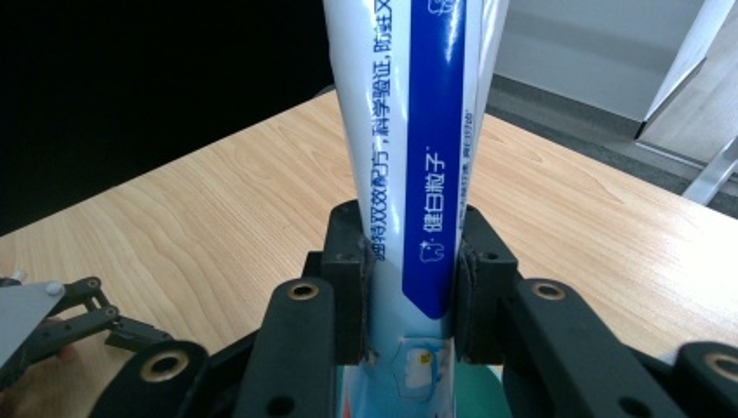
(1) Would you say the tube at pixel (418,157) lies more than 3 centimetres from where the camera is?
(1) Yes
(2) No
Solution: (1) Yes
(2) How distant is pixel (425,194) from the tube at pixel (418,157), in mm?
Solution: 7 millimetres
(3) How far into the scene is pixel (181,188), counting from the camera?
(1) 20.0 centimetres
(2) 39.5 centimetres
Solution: (2) 39.5 centimetres
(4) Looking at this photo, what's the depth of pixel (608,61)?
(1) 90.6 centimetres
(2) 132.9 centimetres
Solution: (2) 132.9 centimetres
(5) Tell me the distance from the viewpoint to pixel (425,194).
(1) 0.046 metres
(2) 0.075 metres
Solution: (2) 0.075 metres
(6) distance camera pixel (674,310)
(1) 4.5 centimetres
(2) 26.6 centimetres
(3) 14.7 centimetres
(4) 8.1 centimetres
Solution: (2) 26.6 centimetres
